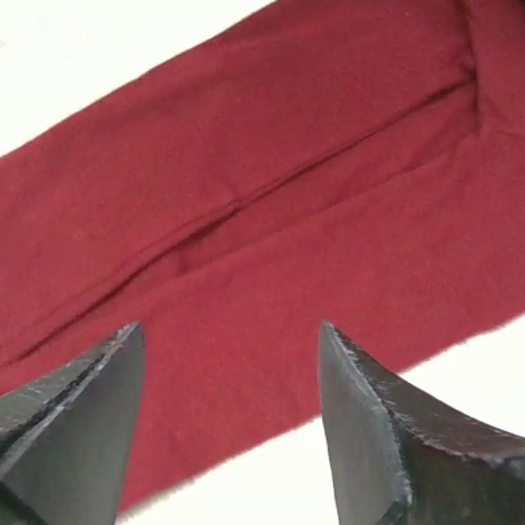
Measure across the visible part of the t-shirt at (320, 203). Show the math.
True span ≈ 24.4 cm
Edge pixels: (234, 25), (402, 371)
Span in the image = sqrt((402 - 234)^2 + (371 - 25)^2) = 385 px
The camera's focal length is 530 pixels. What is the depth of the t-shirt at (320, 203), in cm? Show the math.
Distance = focal length * true span / span in the image = 530 * 24.4 / 385 = 33.6 cm
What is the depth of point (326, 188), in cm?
32.6
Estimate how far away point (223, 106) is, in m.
0.338
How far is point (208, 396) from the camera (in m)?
0.314
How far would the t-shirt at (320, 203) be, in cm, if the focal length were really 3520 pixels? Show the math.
Distance = focal length * true span / span in the image = 3520 * 24.4 / 385 = 223.1 cm
